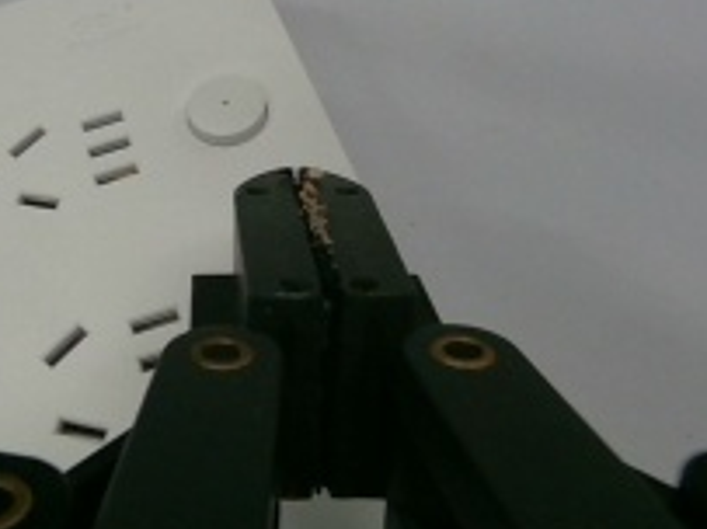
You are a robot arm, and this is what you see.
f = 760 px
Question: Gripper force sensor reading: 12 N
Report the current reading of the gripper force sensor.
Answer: The gripper force sensor reads 12 N.

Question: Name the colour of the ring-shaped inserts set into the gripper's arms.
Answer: The ring-shaped inserts are a brassy gold colour.

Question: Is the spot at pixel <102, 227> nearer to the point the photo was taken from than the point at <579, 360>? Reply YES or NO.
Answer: YES

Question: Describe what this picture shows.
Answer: A dark robot gripper with its jaws nearly closed is seen above a white board with small slots and a raised round disc, next to a plain pale grey surface.

